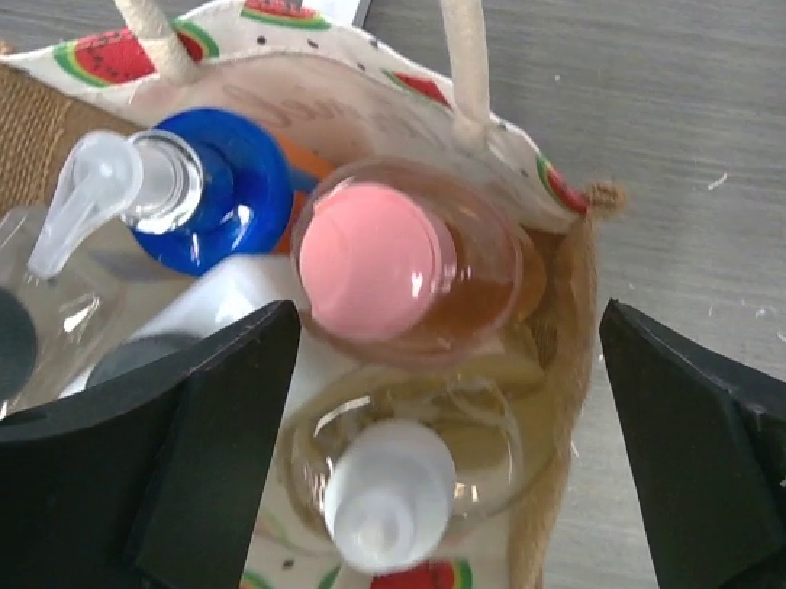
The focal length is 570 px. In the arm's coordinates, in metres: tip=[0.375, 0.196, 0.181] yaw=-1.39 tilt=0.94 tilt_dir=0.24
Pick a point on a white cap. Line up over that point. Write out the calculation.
White cap: at (387, 501)
Going straight down, the gripper lands at: (448, 315)
Error right in the image ≈ -0.012 m
Error up in the image ≈ -0.042 m
Image right, in the arm's axes = (cos(yaw), sin(yaw)) = (cos(-1.39), sin(-1.39)) = (0.180, -0.984)
Image up, in the arm's axes = (-sin(yaw), cos(yaw)) = (0.984, 0.180)
Move = error right × image right + error up × image up = -0.012 × (0.180, -0.984) + (-0.042) × (0.984, 0.180) = (-0.043, 0.004) m
New position = tip + move = (0.375, 0.196) + (-0.043, 0.004) = (0.332, 0.200) m
Length of the move = √((-0.043)² + 0.004²) = 0.043 m
Lined up before moving (within 0.02 m)? 0.043 ≥ 0.02, so no
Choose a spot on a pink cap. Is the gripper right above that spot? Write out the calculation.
Pink cap: at (374, 254)
Going straight down, the gripper lands at: (448, 315)
Error right in the image ≈ -0.010 m
Error up in the image ≈ 0.014 m
Image right, in the arm's axes = (cos(yaw), sin(yaw)) = (cos(-1.39), sin(-1.39)) = (0.180, -0.984)
Image up, in the arm's axes = (-sin(yaw), cos(yaw)) = (0.984, 0.180)
Move = error right × image right + error up × image up = -0.010 × (0.180, -0.984) + 0.014 × (0.984, 0.180) = (0.012, 0.012) m
New position = tip + move = (0.375, 0.196) + (0.012, 0.012) = (0.387, 0.208) m
Length of the move = √(0.012² + 0.012²) = 0.017 m
Lined up (within 0.02 m)? 0.017 < 0.02, so yes
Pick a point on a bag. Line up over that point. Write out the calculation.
Bag: at (258, 58)
Going straight down, the gripper lands at: (448, 315)
Error right in the image ≈ -0.068 m
Error up in the image ≈ 0.085 m
Image right, in the arm's axes = (cos(yaw), sin(yaw)) = (cos(-1.39), sin(-1.39)) = (0.180, -0.984)
Image up, in the arm's axes = (-sin(yaw), cos(yaw)) = (0.984, 0.180)
Move = error right × image right + error up × image up = -0.068 × (0.180, -0.984) + 0.085 × (0.984, 0.180) = (0.071, 0.082) m
New position = tip + move = (0.375, 0.196) + (0.071, 0.082) = (0.446, 0.278) m
Length of the move = √(0.071² + 0.082²) = 0.108 m
Lined up before moving (within 0.02 m)? 0.108 ≥ 0.02, so no
